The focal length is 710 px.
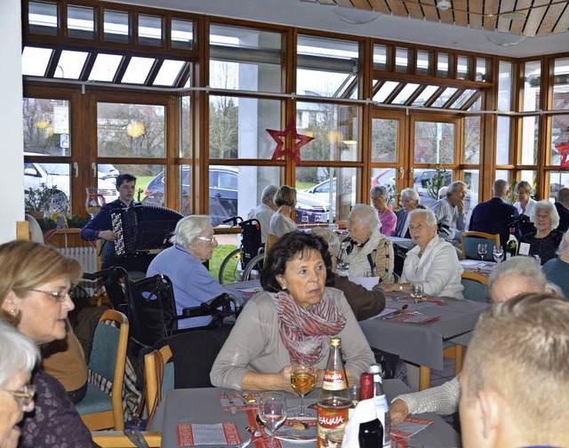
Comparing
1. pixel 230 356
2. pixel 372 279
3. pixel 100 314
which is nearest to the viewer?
pixel 230 356

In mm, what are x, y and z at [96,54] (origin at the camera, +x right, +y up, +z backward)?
(-2387, 2150, -8977)

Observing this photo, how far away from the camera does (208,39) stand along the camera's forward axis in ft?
31.3

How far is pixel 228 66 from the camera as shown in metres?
9.78

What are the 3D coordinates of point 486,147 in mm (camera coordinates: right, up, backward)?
(3564, 1355, -12461)

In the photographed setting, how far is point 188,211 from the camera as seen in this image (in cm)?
986

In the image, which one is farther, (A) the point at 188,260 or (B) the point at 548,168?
(B) the point at 548,168

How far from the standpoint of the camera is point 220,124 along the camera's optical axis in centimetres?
984

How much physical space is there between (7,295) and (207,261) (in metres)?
6.26

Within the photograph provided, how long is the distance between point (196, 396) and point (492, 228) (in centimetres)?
713

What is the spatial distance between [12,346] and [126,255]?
18.9 ft

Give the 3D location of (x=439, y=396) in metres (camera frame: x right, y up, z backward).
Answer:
(0.59, -0.65, -2.68)

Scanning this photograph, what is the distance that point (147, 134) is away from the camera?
9570mm

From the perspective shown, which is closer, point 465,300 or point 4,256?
point 4,256

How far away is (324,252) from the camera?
351 centimetres

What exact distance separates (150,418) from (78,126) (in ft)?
22.8

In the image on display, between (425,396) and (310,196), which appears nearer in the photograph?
(425,396)

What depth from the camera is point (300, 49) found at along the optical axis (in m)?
10.3

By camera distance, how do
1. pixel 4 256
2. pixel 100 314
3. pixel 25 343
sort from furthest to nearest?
pixel 100 314 > pixel 4 256 > pixel 25 343

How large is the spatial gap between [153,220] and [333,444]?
18.6ft

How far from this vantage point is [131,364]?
171 inches

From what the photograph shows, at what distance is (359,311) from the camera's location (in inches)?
168

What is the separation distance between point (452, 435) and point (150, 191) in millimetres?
7775
